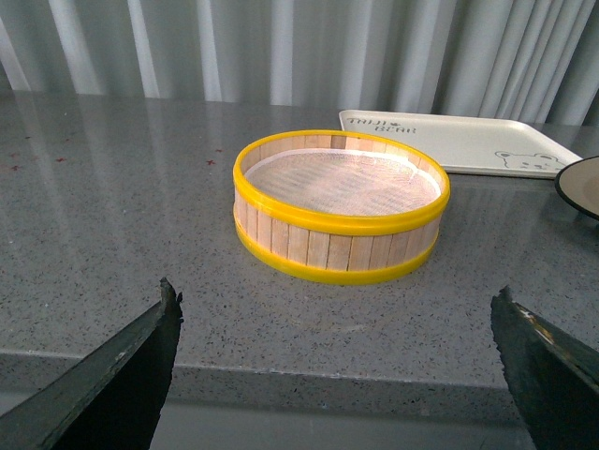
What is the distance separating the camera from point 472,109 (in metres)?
0.790

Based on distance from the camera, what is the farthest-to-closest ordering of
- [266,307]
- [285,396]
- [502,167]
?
[502,167], [266,307], [285,396]

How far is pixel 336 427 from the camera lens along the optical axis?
0.876 ft

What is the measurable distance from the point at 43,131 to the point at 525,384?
2.447 feet

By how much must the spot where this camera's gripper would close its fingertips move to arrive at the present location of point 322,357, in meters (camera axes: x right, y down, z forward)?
(0.007, 0.067, 0.157)

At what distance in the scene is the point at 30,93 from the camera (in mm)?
823

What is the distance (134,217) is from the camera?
40.2 centimetres

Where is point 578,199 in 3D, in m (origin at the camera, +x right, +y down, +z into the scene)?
(0.309, -0.035, 0.407)

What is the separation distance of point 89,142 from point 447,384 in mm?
595

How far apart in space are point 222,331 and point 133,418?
0.202 metres

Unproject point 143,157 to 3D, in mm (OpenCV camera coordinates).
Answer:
(-225, -105, 541)

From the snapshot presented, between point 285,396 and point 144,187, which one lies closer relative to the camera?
point 285,396

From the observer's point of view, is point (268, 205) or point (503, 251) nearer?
point (268, 205)

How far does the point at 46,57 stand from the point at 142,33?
0.251 m

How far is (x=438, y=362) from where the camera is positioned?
26.0cm

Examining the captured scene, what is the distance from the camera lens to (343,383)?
0.249 m

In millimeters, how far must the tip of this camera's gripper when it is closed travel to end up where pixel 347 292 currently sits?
220

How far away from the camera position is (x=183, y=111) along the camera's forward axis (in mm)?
754

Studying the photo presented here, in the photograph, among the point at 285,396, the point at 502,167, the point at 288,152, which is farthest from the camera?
the point at 502,167

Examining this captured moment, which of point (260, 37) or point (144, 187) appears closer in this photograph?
point (144, 187)

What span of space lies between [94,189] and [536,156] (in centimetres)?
68.4

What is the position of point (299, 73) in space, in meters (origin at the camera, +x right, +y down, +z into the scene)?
(0.000, -0.331, 0.787)

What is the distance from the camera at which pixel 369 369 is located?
252 mm

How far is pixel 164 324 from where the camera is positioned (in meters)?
0.086

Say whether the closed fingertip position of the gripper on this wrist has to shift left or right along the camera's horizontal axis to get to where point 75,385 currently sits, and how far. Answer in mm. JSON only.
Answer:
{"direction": "left", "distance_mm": 49}

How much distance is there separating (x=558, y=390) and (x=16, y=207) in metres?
0.497

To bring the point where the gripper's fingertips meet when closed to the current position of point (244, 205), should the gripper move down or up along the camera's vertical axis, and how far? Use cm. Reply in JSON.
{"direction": "up", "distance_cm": 4.4}
